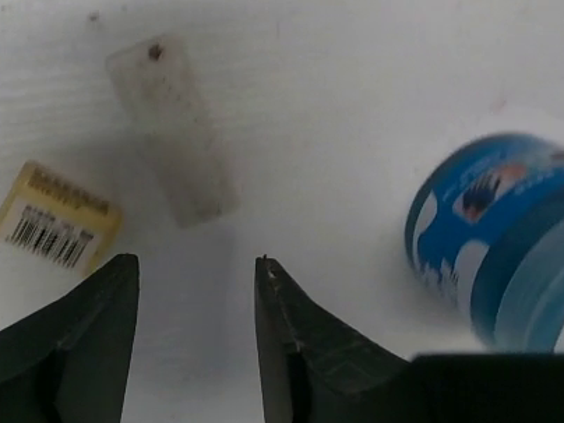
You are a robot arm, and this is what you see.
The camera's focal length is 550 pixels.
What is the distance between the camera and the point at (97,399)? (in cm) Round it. 10 centimetres.
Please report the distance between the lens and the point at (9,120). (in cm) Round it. 15 centimetres.
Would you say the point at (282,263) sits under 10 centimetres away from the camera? Nope.
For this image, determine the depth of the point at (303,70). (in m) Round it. 0.16 metres.
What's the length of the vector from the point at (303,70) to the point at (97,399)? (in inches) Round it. 4 inches.
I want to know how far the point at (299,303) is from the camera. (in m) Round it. 0.11 metres.
